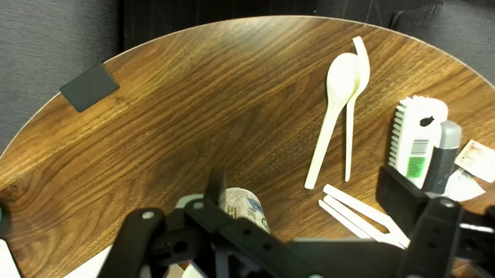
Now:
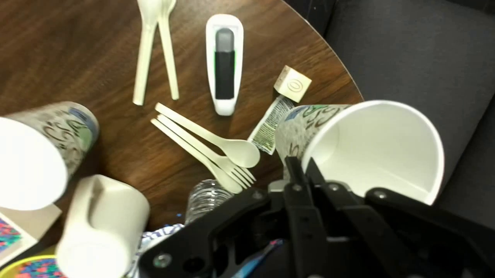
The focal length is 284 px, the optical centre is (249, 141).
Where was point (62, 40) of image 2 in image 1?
[240, 129]
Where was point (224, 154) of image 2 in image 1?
[388, 231]
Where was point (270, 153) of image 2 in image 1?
hidden
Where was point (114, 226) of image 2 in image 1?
out of view
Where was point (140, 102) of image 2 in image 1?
[311, 186]
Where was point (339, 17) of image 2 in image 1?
hidden
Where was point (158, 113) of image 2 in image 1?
[325, 194]
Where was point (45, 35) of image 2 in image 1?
[223, 125]
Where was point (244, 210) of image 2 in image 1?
on the gripper
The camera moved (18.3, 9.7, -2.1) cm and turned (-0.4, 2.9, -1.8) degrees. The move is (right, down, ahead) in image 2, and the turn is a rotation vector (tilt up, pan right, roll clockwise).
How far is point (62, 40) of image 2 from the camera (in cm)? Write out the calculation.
Same point in image 1: (240, 129)
Lens distortion: small
Without the rotation = (240, 129) rotated by (0.4, -2.9, 1.8) degrees = (226, 126)
Disparity in x = 226 - 62 = 164 px
Pixels from centre = 226 - 249 = -23 px
Depth = (focal length * move right - pixels from centre * move ahead) / disparity = (284 * 18.3 - (-23) * (-2.1)) / 164 = (5197.2 - 48.3) / 164 = 5148.9 / 164 = 31.4 cm
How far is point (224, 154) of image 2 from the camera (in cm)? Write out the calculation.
Same point in image 1: (388, 231)
Lens distortion: small
Without the rotation = (388, 231) rotated by (0.4, -2.9, 1.8) degrees = (368, 231)
Disparity in x = 368 - 224 = 144 px
Pixels from centre = 368 - 249 = 119 px
Depth = (focal length * move right - pixels from centre * move ahead) / disparity = (284 * 18.3 - 119 * (-2.1)) / 144 = (5197.2 - (-249.9)) / 144 = 5447.1 / 144 = 37.8 cm
